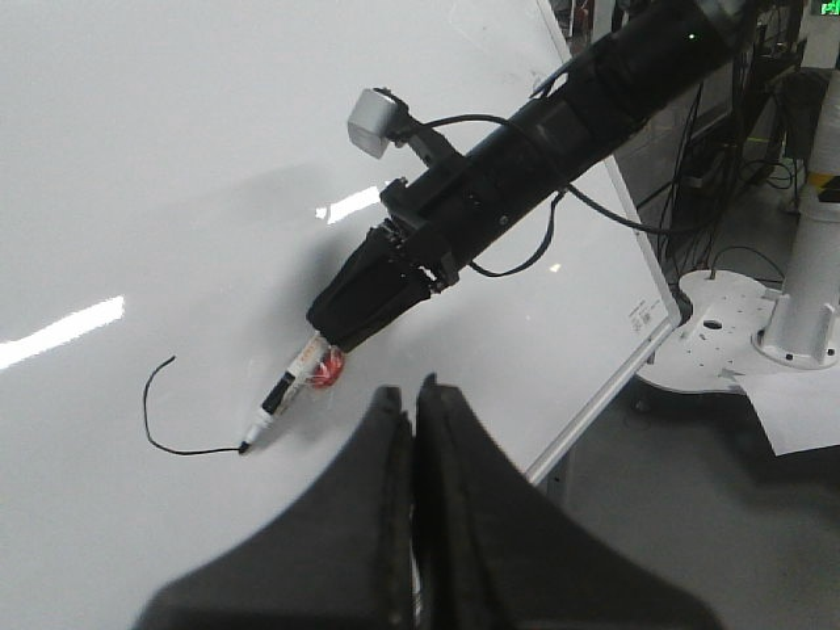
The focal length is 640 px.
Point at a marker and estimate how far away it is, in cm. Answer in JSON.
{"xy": [305, 364], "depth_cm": 40.5}
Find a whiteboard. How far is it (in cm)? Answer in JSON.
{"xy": [181, 164], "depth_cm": 41.9}
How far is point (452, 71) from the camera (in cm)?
61.1
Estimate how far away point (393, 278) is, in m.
0.400
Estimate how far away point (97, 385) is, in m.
0.364
